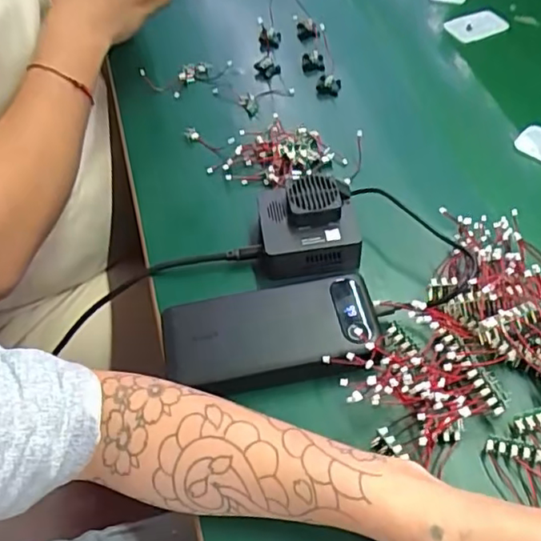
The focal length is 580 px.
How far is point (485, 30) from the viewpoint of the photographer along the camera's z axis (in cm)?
71.1

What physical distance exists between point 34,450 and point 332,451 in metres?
0.163

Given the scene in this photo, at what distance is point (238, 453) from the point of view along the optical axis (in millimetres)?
320

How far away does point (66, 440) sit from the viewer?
32.3cm

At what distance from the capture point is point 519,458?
1.174 ft

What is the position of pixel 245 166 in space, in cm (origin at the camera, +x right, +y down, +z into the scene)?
(-2.4, -9.7, 56.3)

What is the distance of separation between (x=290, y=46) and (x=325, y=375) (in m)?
0.443

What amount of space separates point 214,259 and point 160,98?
0.257 m

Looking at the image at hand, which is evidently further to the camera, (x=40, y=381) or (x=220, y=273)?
(x=220, y=273)

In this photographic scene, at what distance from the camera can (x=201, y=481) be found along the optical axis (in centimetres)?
32.0

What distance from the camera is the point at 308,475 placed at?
0.306m

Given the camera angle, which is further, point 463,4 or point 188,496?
point 463,4

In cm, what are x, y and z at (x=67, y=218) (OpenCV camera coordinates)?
(-21.3, -5.3, 61.6)

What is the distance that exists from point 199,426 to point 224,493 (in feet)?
0.136

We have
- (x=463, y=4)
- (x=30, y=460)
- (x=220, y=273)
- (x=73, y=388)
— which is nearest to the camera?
(x=30, y=460)

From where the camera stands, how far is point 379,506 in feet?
0.946

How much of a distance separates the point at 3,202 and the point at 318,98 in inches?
13.07

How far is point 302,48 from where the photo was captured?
2.306ft

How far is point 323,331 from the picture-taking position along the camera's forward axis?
1.353 feet

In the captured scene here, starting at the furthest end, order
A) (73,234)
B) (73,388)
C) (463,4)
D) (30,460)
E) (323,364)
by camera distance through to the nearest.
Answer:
1. (463,4)
2. (73,234)
3. (323,364)
4. (73,388)
5. (30,460)

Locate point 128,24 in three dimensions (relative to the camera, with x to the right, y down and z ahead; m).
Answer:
(-0.137, -0.234, 0.588)

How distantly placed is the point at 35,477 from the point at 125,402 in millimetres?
63

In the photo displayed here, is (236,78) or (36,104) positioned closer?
(36,104)
